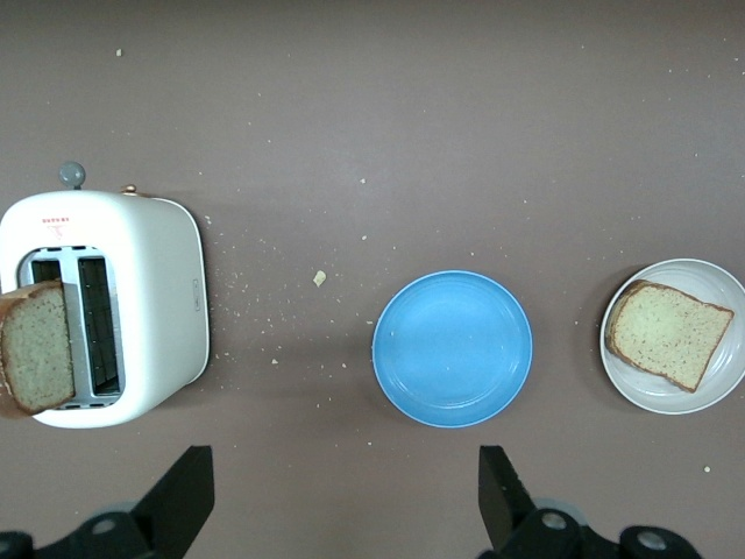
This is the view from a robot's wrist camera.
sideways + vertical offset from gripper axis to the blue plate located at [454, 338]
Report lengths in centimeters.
right: 10.9 and down: 4.1
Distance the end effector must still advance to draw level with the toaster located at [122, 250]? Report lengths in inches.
9.7
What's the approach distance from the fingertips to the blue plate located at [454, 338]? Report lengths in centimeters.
40.6
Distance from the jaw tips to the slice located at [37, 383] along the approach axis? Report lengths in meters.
0.204
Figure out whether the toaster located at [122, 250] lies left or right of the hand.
left
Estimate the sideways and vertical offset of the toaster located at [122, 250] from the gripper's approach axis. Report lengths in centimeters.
left: 21.8 and up: 7.1
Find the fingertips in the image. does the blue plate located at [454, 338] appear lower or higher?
higher
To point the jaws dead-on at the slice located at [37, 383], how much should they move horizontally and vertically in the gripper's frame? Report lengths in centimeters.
left: 27.1 and down: 3.8
